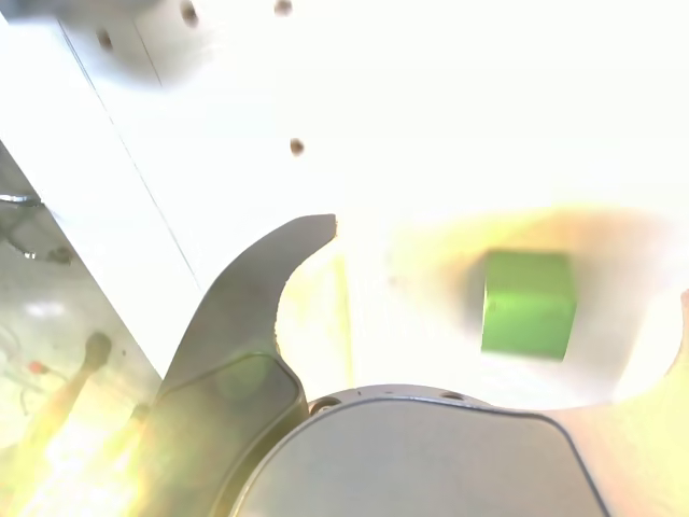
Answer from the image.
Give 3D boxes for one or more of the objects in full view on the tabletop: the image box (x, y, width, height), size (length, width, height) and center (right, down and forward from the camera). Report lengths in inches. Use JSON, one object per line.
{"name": "green cube", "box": [482, 251, 95, 109], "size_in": [1.6, 1.3, 1.8], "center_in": [3.7, 0.8, 8.6]}

